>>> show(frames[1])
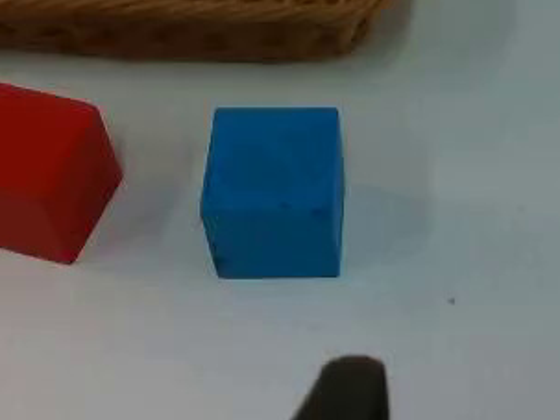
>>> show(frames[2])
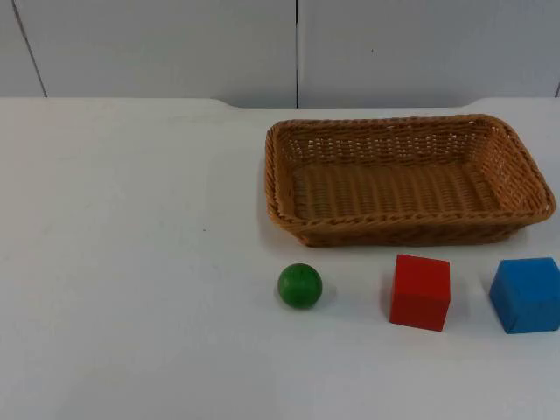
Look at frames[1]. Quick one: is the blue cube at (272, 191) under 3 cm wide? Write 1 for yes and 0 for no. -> 0
